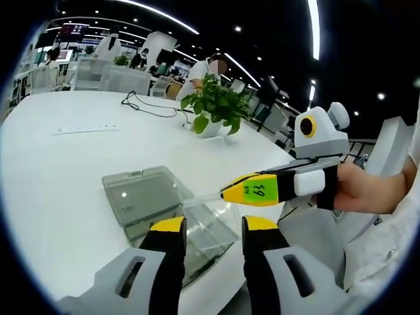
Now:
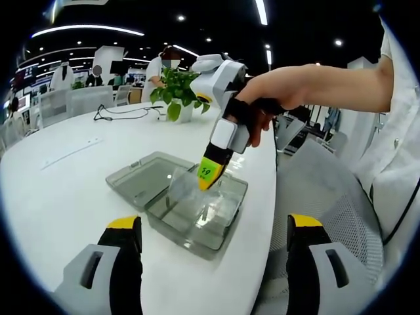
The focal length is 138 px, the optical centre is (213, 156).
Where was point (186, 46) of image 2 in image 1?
[236, 58]
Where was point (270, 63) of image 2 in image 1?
[311, 100]
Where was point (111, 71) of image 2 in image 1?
[158, 58]
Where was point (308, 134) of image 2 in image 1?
hidden
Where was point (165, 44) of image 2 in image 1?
[217, 49]
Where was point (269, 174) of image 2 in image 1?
hidden
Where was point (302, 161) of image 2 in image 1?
[305, 226]
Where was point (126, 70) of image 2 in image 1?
[173, 62]
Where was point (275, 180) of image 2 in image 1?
hidden
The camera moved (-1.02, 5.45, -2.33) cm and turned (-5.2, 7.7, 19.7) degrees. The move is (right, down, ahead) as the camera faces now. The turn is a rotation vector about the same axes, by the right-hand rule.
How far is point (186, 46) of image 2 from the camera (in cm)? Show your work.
Same point in image 1: (236, 58)
Lens distortion: too large to triangulate
Depth by eye: about 374.1 cm
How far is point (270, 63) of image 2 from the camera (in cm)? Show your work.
Same point in image 1: (311, 100)
Lens distortion: too large to triangulate
Depth by eye: about 373.1 cm
